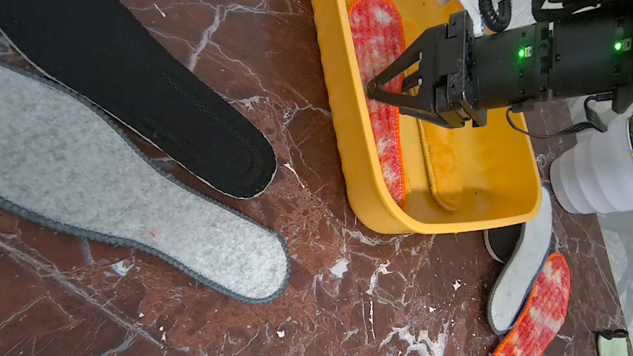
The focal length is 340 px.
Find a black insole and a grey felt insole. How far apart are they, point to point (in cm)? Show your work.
Black insole: at (64, 20), depth ≈ 24.0 cm
Grey felt insole: at (23, 140), depth ≈ 21.3 cm
Offset in the image plane ≈ 8.6 cm
Depth offset = 24.0 − 21.3 = 2.7 cm
Distance = √(offset in the image plane² + depth offset²) = √(8.6² + 2.7²) = 9.0 cm
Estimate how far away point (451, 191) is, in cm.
40.7
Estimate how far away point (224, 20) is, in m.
0.32
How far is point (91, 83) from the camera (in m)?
0.24
